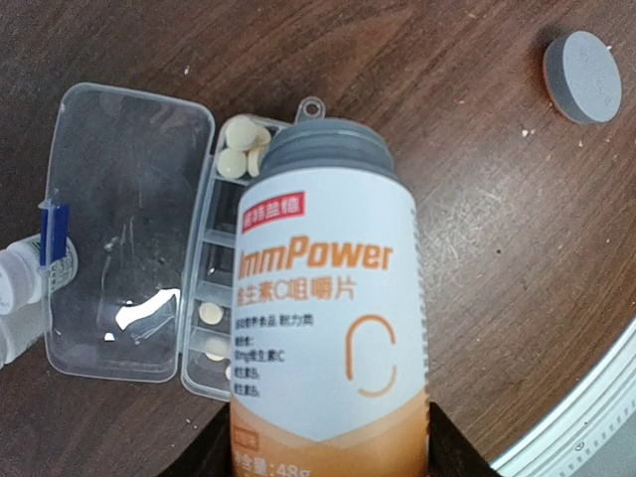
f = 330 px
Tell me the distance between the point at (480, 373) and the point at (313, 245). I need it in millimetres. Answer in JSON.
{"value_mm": 161}
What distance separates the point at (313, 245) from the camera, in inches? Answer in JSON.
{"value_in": 3}
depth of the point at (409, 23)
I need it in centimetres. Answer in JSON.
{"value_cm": 13}
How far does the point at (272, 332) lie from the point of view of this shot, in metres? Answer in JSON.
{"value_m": 0.07}
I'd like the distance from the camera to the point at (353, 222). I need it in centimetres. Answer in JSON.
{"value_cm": 7}
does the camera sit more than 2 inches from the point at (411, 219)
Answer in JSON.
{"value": true}
